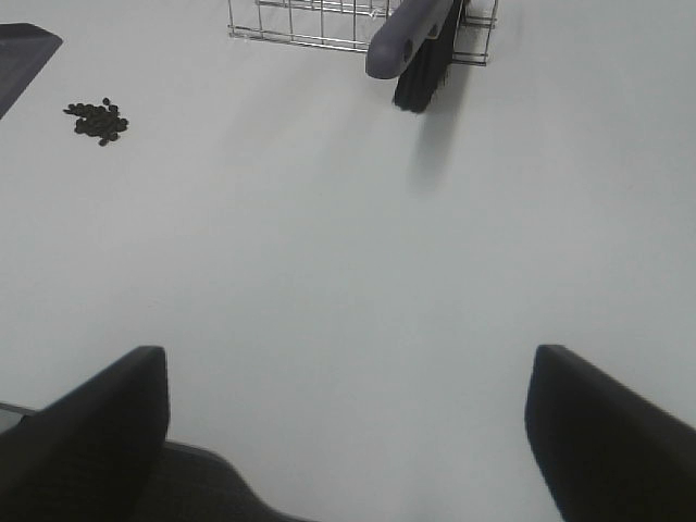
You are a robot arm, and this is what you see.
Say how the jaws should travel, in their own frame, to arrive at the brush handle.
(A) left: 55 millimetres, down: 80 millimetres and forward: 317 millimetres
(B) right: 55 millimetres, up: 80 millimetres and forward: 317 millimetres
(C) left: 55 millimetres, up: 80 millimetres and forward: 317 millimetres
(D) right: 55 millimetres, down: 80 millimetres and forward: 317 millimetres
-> (B) right: 55 millimetres, up: 80 millimetres and forward: 317 millimetres
